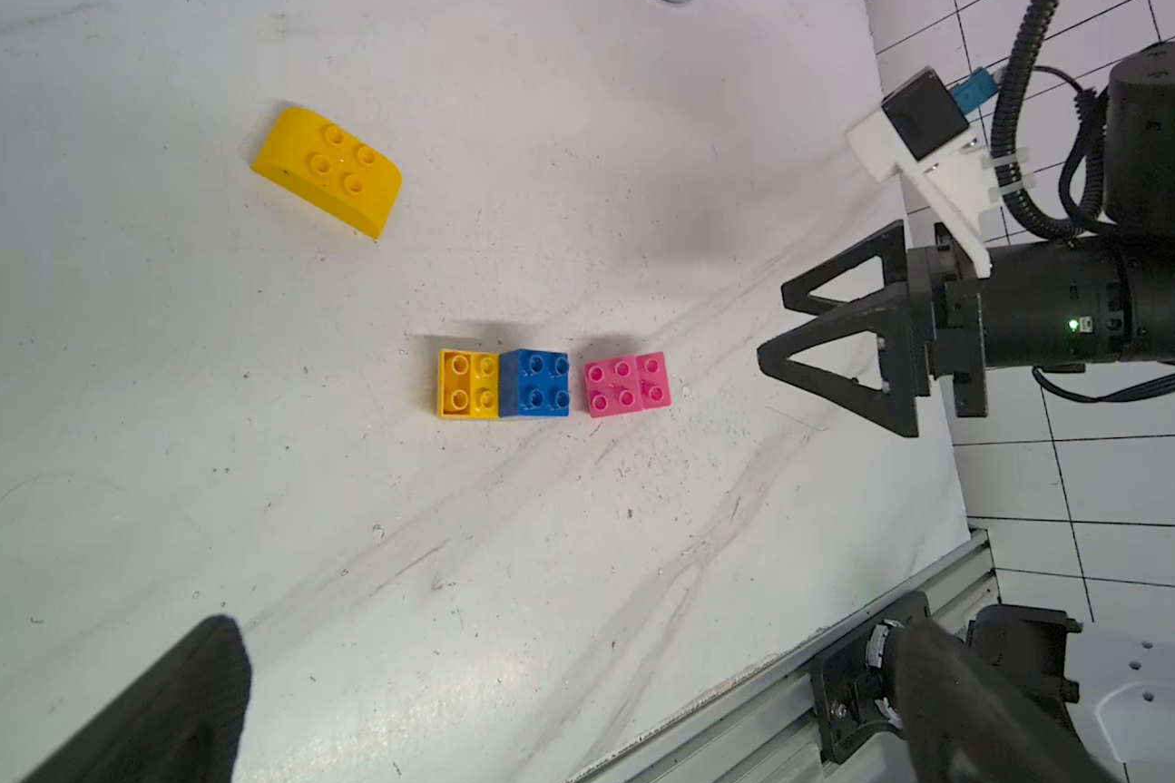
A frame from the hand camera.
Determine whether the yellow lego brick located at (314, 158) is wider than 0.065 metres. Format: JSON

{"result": false}

